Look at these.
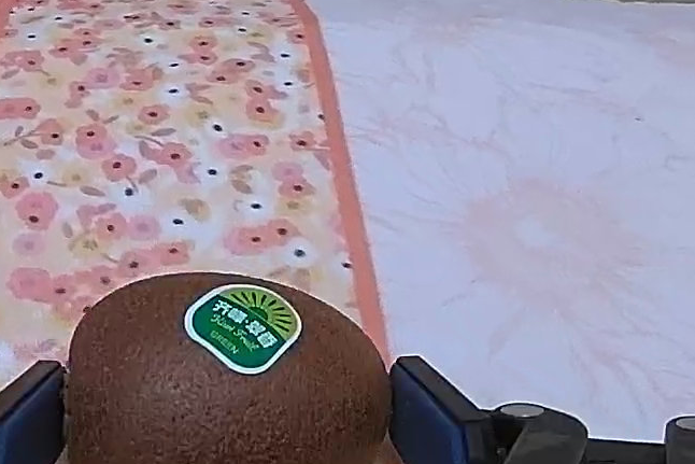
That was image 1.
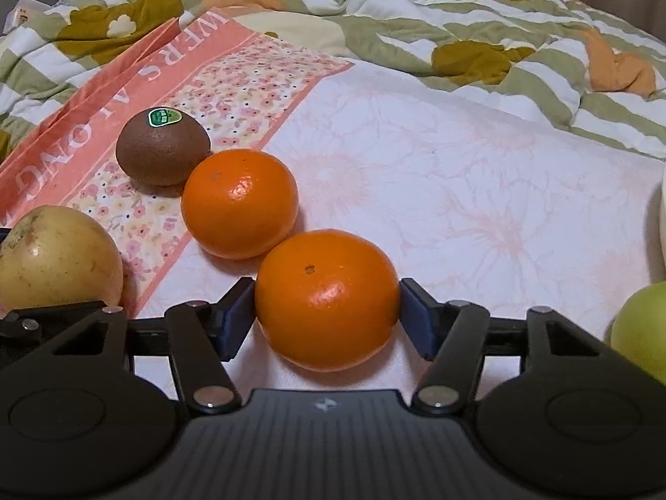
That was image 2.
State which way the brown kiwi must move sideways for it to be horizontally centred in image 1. Right.
